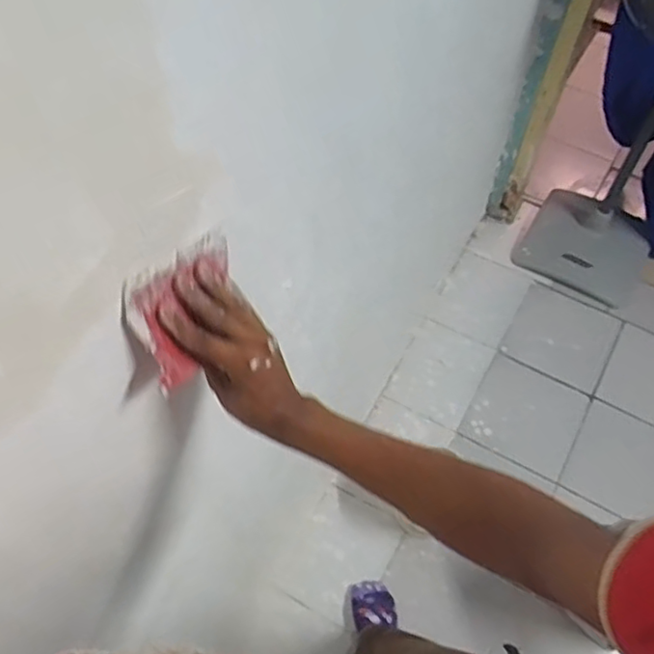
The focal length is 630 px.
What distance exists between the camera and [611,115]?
1884 mm

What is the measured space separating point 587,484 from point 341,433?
1.349 meters

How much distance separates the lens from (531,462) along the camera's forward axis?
170.6 centimetres

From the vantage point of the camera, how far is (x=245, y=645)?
139.1 centimetres

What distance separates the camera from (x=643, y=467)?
171.7 centimetres

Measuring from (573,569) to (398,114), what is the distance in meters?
1.813

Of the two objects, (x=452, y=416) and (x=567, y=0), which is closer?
(x=567, y=0)

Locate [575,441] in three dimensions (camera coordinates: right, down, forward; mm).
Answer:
(703, 328, 1785)

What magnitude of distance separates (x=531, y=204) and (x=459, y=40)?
21.60 inches

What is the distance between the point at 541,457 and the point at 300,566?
0.711 metres

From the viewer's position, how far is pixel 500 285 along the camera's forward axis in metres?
1.992

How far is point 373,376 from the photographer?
73.40 inches

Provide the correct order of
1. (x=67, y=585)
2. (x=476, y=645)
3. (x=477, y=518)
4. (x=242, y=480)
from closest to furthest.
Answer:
1. (x=477, y=518)
2. (x=67, y=585)
3. (x=476, y=645)
4. (x=242, y=480)

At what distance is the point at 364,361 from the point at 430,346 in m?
0.202

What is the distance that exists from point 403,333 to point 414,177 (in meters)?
0.528

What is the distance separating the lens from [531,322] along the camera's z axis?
1.933 metres

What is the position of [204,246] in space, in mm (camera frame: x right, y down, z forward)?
(-102, -66, 534)

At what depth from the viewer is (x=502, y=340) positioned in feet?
6.285

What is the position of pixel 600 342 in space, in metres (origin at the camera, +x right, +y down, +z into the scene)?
(0.823, 0.053, 1.910)

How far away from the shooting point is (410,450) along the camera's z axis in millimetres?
546

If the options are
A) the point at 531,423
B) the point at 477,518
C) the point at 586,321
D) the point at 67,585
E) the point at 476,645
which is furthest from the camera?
the point at 586,321

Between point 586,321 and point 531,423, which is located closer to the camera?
point 531,423

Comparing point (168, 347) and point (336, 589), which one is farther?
point (336, 589)
